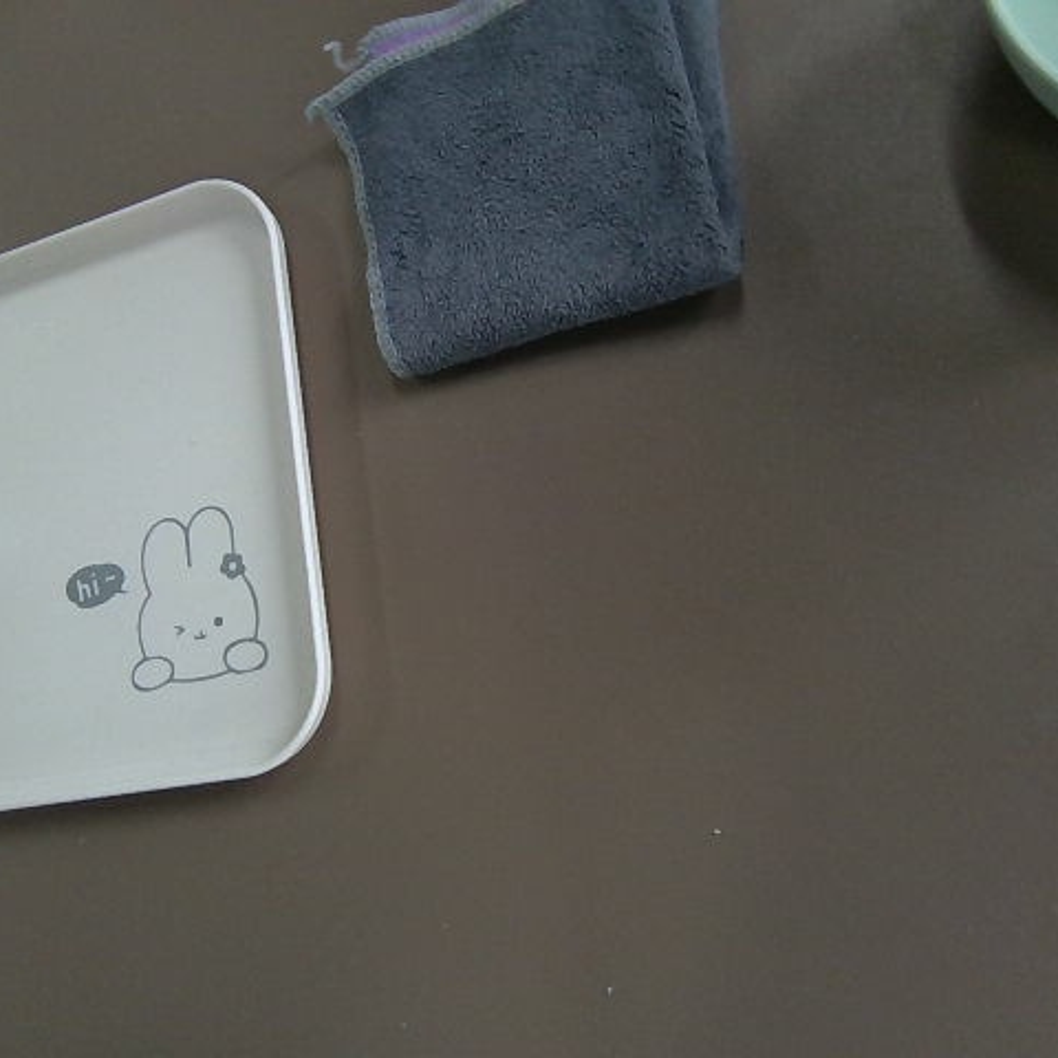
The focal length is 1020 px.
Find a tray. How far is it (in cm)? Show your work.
Location: (65, 583)
Opposite edges: (11, 252), (73, 799)
Apparent size = sqrt((73 - 11)**2 + (799 - 252)**2) = 551 px
Actual size ~ 22.5 cm
Distance from the camera = focal length * actual size / apparent size = 1020 * 22.5 / 551 = 41.7 cm
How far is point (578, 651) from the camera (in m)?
0.324
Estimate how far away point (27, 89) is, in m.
0.445
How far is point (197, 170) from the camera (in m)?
0.405
